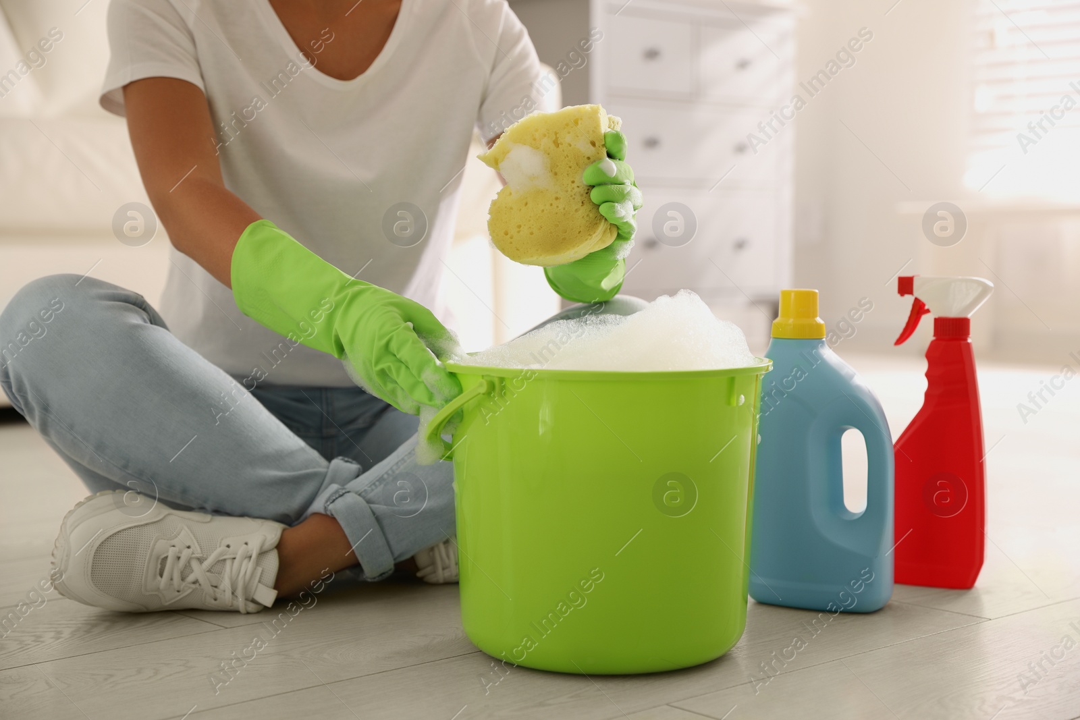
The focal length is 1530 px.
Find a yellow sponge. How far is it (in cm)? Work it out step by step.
Location: (549, 187)
Endpoints: (536, 264), (564, 109)
Size in the image = √((564 − 536)² + (264 − 109)²) = 158 px
Real size ≈ 14.2 cm
Depth = focal length × real size / size in the image = 1530 × 14.2 / 158 = 137.5 cm
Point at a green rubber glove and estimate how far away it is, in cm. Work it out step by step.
Location: (343, 318)
Endpoints: (233, 250), (458, 393)
Size in the image = √((458 − 233)² + (393 − 250)²) = 267 px
Real size ≈ 23.3 cm
Depth = focal length × real size / size in the image = 1530 × 23.3 / 267 = 133.5 cm
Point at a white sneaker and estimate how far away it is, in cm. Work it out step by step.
Location: (163, 557)
Endpoints: (53, 548), (275, 568)
Size in the image = √((275 − 53)² + (568 − 548)²) = 223 px
Real size ≈ 20.9 cm
Depth = focal length × real size / size in the image = 1530 × 20.9 / 223 = 143.4 cm
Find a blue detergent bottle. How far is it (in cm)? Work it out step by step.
Location: (811, 477)
Endpoints: (802, 289), (834, 613)
Size in the image = √((834 − 802)² + (613 − 289)²) = 326 px
Real size ≈ 30.3 cm
Depth = focal length × real size / size in the image = 1530 × 30.3 / 326 = 142.2 cm
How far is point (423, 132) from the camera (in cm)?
172.9
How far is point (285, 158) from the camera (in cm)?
166.3
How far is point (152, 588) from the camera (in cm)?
142.1
